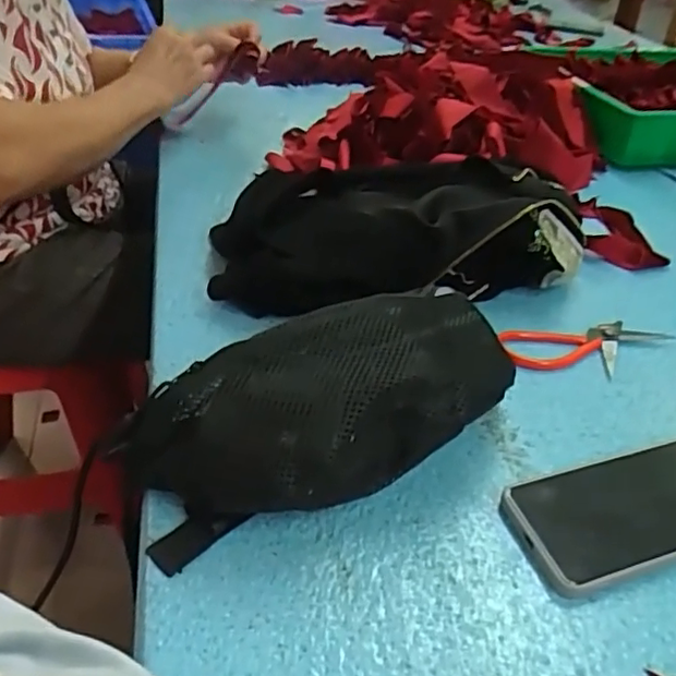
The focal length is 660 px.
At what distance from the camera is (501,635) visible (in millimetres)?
353

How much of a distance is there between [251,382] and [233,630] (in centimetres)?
13.4

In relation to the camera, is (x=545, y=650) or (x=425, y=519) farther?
(x=425, y=519)

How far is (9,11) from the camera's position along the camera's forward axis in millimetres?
676

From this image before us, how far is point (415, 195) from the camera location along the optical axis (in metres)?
0.59

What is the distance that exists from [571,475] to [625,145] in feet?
1.94

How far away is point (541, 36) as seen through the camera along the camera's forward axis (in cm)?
145.6

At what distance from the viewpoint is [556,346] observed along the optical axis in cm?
55.4

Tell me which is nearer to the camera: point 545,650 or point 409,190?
point 545,650

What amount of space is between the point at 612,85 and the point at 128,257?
0.77m

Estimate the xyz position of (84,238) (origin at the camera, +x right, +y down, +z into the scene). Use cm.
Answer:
(-32.1, -12.7, 83.6)

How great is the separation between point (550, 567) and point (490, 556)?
0.114 feet

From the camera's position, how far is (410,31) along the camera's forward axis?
1.42 metres

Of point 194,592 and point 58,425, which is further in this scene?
point 58,425

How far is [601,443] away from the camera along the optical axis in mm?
466

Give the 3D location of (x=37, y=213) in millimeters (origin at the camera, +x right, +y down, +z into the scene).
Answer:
(-362, -151, 797)

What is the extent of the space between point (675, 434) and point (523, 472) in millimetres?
124

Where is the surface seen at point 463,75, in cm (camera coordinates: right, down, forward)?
(16.8, -34.9, 85.6)

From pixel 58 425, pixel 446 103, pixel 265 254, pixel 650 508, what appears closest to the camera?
pixel 650 508

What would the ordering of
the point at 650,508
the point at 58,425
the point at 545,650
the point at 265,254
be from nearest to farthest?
the point at 545,650
the point at 650,508
the point at 265,254
the point at 58,425

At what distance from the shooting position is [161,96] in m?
0.71

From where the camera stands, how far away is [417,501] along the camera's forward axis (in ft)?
1.39

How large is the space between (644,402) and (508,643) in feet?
0.79
